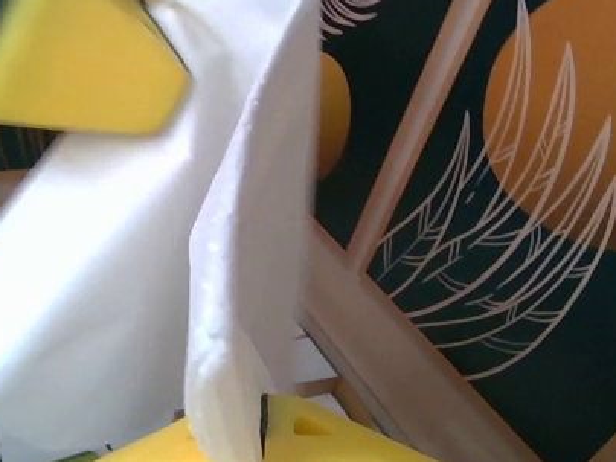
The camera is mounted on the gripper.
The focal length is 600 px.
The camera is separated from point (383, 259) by 0.744 metres.
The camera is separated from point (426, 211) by 0.681 metres.
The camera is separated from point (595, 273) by 0.545 metres.
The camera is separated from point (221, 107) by 0.116 metres.
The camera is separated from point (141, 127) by 0.116 metres.
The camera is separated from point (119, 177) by 0.114 metres.
